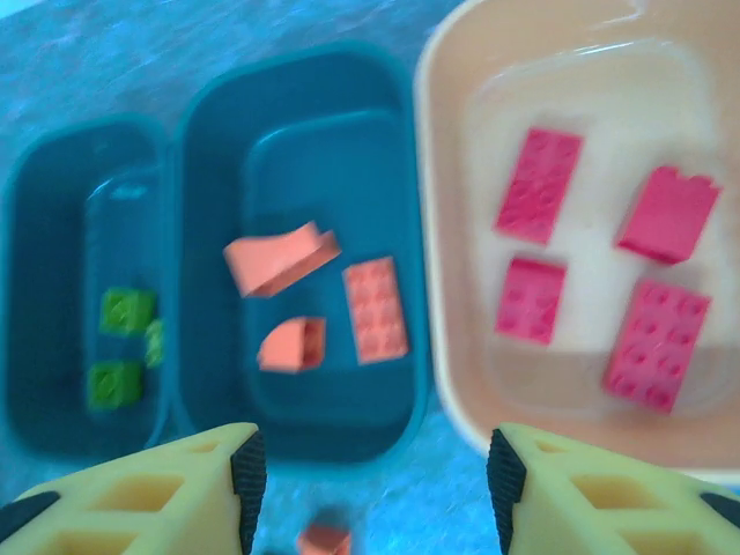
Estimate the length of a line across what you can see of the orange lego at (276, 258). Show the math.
True span ≈ 7.2 cm
Edge pixels: (234, 275), (333, 237)
Apparent span = sqrt((333 - 234)^2 + (275 - 237)^2) = 106 px
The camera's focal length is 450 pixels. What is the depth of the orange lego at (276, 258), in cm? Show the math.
Depth = focal length * true span / apparent span = 450 * 7.2 / 106 = 30.6 cm
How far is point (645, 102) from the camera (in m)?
0.257
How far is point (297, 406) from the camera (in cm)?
31.8
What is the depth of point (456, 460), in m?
0.282
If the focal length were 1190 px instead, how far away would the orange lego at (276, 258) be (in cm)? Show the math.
Depth = focal length * true span / apparent span = 1190 * 7.2 / 106 = 80.8 cm
